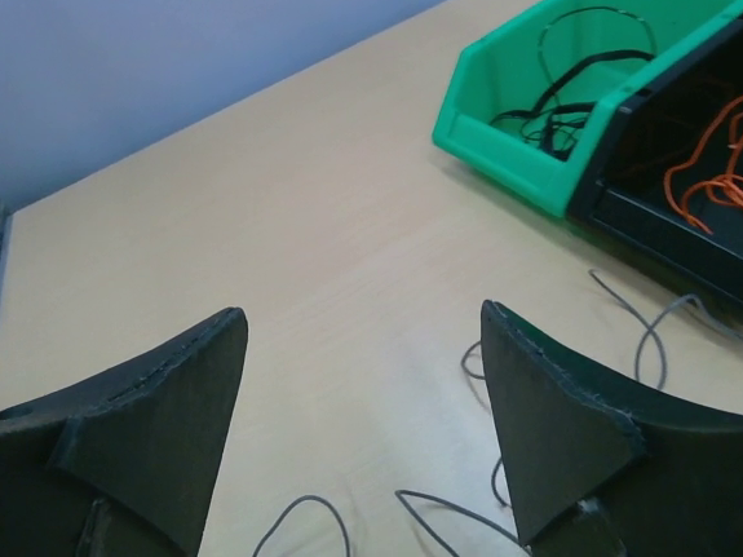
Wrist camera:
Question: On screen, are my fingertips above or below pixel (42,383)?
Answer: above

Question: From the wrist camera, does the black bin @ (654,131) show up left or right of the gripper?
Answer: right

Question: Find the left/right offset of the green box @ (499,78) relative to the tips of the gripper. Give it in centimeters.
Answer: right 8.7 cm

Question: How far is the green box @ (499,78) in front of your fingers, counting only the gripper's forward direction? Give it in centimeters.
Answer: 22.8 cm

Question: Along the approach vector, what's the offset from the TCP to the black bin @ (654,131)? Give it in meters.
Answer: 0.142 m

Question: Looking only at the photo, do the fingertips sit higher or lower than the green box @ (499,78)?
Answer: lower

